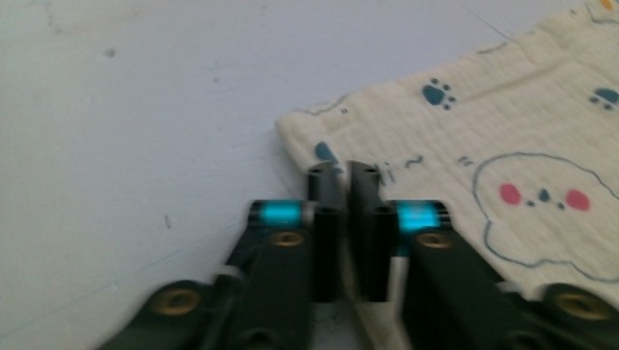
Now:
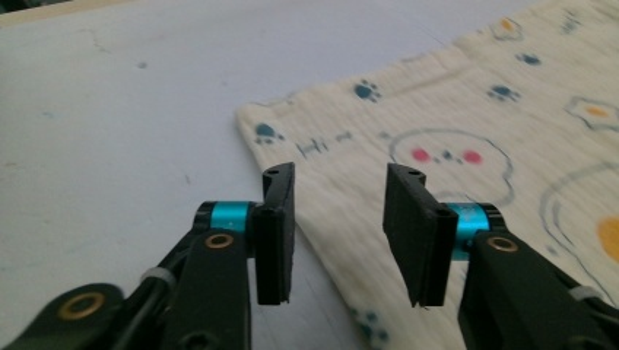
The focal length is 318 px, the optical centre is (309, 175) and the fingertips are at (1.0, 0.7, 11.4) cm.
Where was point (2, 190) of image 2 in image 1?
out of view
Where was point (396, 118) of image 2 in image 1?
[477, 135]
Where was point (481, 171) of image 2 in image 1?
[590, 223]
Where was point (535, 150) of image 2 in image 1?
out of view
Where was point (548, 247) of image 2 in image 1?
out of view
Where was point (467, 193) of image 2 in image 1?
[575, 260]
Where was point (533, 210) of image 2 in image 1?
out of view
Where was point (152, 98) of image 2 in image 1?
[124, 100]
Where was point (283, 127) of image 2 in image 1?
[337, 146]
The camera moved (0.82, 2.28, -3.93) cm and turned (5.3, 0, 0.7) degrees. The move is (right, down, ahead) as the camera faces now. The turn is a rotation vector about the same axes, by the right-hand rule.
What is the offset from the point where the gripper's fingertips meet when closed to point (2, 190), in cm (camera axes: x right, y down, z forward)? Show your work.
Same point in image 1: out of view, so can't triangulate
Depth ≈ 14.3 cm
Right of the camera ≈ -14.0 cm
Down from the camera ≈ 0.7 cm
Offset = (right, down, depth) − fingertips = (-14.0, 0.7, 14.3) − (1.0, 0.7, 11.4) = (-15.0, 0.0, 2.9) cm
If I closed now, would that point be between the fingertips? no
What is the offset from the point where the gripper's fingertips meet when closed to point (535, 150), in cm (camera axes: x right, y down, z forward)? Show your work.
Same point in image 1: out of view, so can't triangulate
Depth ≈ 16.1 cm
Right of the camera = (x − centre x) × depth ÷ focal length = (535 − 309) × 16.1 ÷ 318 = 11.4 cm
Down from the camera = (y − centre y) × depth ÷ focal length = (150 − 175) × 16.1 ÷ 318 = -1.3 cm
Offset = (right, down, depth) − fingertips = (11.4, -1.3, 16.1) − (1.0, 0.7, 11.4) = (10.4, -2.0, 4.7) cm
If I closed now, would that point be between the fingertips? no
